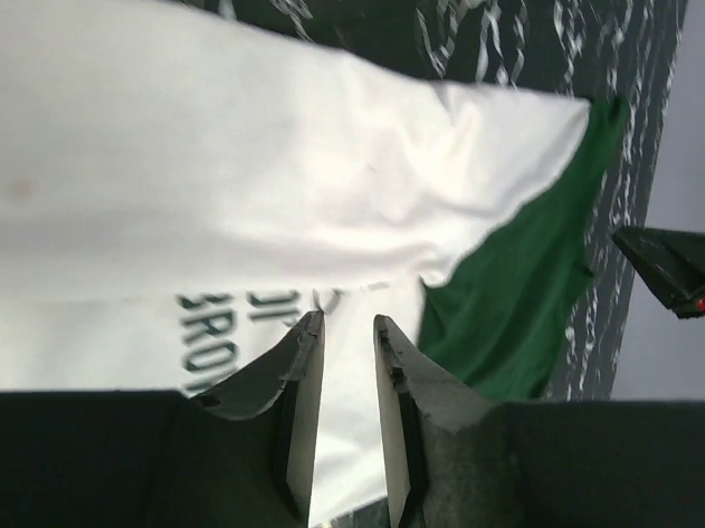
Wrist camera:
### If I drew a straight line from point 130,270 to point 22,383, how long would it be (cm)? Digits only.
6.4

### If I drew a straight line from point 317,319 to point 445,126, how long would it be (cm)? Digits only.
21.4

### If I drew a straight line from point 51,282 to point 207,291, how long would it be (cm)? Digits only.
6.7

